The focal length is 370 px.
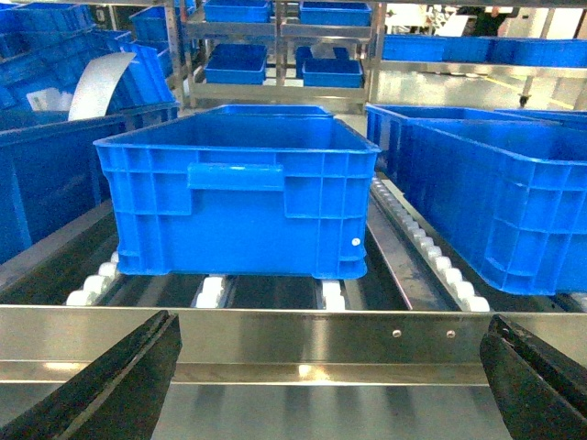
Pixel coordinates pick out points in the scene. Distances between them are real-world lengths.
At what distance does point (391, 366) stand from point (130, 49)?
3.171ft

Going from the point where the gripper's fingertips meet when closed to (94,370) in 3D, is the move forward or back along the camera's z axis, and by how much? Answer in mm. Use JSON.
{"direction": "back", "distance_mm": 25}

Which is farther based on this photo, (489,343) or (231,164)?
(231,164)

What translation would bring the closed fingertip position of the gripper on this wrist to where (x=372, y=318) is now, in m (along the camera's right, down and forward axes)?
(0.064, 0.067, 0.272)

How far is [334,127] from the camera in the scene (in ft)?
2.520

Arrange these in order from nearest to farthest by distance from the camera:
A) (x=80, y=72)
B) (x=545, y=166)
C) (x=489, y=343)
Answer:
1. (x=489, y=343)
2. (x=545, y=166)
3. (x=80, y=72)

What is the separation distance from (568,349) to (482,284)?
0.438ft

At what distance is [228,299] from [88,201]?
1.208 feet

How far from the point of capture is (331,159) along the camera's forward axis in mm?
401

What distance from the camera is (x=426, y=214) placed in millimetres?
693

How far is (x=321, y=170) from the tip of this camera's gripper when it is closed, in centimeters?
31.8

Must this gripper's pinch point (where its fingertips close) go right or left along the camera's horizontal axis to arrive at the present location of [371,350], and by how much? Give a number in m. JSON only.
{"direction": "right", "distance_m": 0.066}

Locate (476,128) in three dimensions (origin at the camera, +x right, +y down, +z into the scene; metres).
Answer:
(0.372, -0.215, 0.780)

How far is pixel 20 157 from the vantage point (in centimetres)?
47.9

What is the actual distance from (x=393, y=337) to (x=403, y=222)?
0.381 m

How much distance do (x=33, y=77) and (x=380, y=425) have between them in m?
0.991

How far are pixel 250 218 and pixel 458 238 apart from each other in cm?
31.7

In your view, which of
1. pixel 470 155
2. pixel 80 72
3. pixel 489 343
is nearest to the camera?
pixel 489 343

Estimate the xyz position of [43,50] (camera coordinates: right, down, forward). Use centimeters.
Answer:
(-53.9, -37.8, 77.3)

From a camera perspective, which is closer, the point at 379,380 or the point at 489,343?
the point at 489,343

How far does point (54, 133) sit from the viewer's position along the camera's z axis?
0.540 metres

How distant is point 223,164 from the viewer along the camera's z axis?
39.7 centimetres

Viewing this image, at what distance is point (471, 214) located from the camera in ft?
1.665

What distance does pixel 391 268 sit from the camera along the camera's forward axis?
1.497 ft

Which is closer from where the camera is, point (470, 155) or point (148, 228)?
point (148, 228)

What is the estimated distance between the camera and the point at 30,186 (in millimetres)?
501

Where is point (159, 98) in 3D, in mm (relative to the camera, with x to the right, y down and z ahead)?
(-401, -374, 1044)
